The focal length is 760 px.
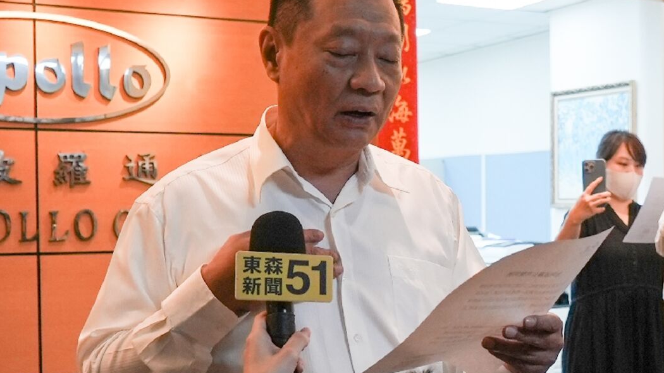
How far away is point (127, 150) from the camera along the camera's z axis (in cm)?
323

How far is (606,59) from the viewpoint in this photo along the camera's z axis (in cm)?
546

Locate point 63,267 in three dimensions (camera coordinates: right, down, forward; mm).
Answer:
(-1095, 331, 3126)

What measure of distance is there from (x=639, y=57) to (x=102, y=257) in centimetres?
374

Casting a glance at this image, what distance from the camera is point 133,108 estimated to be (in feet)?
10.6

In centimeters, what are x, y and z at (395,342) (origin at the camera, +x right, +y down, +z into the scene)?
(10, 24, 121)

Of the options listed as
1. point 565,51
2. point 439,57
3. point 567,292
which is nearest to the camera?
point 567,292

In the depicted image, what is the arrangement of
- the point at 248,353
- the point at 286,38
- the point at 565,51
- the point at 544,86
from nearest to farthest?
1. the point at 248,353
2. the point at 286,38
3. the point at 565,51
4. the point at 544,86

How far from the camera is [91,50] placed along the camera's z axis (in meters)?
3.16

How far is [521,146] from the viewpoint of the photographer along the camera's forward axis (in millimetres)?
7618

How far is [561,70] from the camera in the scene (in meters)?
6.01

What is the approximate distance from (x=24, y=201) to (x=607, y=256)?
241 cm

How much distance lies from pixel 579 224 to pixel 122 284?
2459 mm

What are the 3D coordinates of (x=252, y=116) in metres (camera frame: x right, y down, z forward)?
(-0.36, -0.32, 3.47)

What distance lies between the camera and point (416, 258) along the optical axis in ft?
4.22

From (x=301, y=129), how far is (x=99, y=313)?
407 millimetres

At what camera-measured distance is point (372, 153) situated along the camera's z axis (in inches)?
54.5

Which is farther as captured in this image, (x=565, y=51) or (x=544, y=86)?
(x=544, y=86)

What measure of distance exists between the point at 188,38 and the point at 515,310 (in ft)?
8.54

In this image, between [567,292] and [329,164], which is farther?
[567,292]

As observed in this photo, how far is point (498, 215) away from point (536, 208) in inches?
24.5

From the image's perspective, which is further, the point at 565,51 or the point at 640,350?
the point at 565,51

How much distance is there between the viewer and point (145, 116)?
327 centimetres
